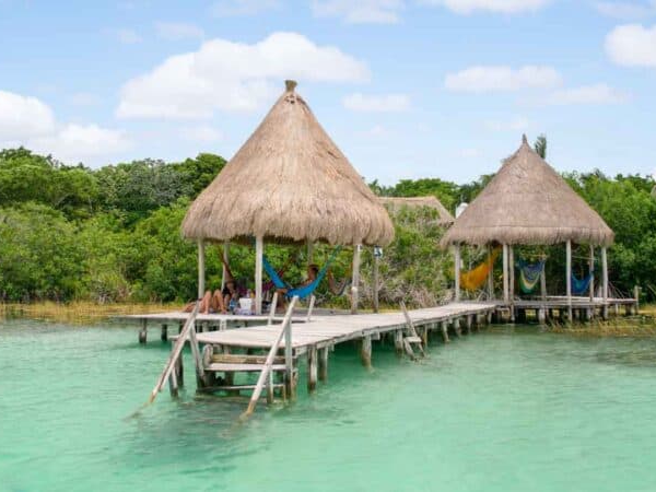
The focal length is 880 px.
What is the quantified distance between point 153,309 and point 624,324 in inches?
390

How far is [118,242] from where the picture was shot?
72.8 feet

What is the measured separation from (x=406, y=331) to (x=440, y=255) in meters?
6.82

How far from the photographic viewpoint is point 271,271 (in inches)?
504

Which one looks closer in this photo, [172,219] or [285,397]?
[285,397]

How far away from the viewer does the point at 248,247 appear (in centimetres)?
1994

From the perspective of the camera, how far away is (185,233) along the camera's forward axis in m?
13.8

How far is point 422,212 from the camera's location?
2106cm

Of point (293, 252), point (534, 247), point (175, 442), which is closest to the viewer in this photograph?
point (175, 442)

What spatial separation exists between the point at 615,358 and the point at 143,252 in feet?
41.4

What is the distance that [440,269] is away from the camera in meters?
20.3

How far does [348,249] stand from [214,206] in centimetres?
686

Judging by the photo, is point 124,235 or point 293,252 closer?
point 293,252

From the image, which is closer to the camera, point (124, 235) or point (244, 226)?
point (244, 226)

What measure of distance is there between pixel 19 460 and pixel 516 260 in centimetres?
1683

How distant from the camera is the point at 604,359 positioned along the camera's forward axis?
41.2 ft

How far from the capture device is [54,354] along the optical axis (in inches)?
512

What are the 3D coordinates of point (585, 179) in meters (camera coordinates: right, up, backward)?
(7.94, 2.04, -26.96)

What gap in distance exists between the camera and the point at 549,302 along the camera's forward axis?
18.8 m

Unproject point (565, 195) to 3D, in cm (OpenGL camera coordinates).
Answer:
(513, 110, -1886)

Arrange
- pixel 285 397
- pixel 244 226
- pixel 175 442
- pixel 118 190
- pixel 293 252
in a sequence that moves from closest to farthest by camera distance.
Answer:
pixel 175 442 < pixel 285 397 < pixel 244 226 < pixel 293 252 < pixel 118 190

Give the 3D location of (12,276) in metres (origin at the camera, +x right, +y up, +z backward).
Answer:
(-7.77, -0.74, -21.68)

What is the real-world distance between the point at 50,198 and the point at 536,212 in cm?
1974
